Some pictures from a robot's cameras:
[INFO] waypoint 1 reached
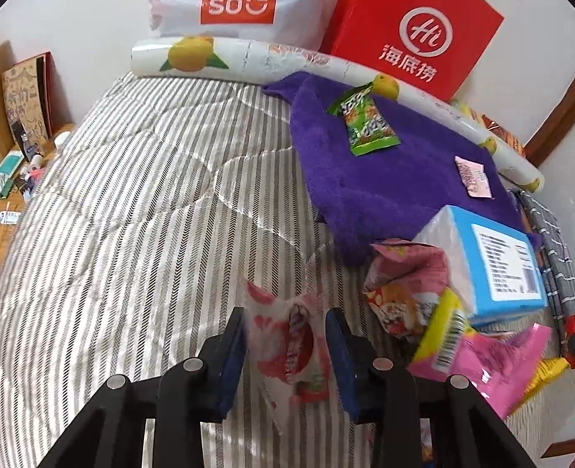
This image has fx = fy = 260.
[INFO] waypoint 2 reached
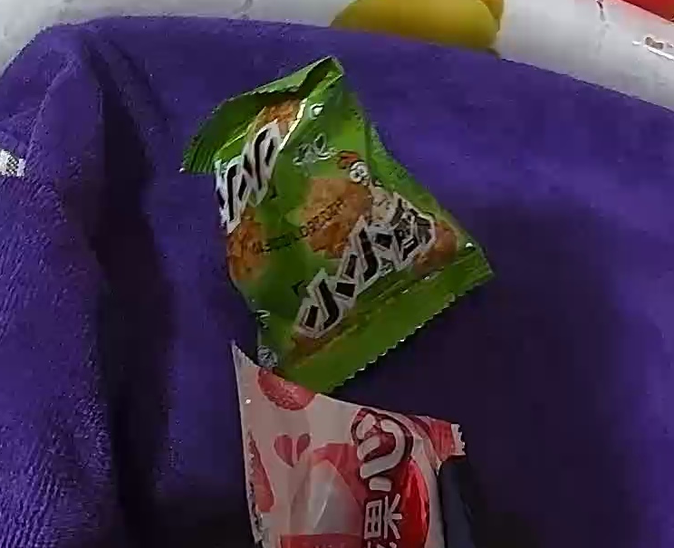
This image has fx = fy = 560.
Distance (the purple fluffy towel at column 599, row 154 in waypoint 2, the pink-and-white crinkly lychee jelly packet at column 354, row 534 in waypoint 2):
17.9 cm
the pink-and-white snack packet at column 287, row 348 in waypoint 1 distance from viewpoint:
12.1 cm
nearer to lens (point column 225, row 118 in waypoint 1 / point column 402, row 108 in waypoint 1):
Point column 225, row 118 in waypoint 1
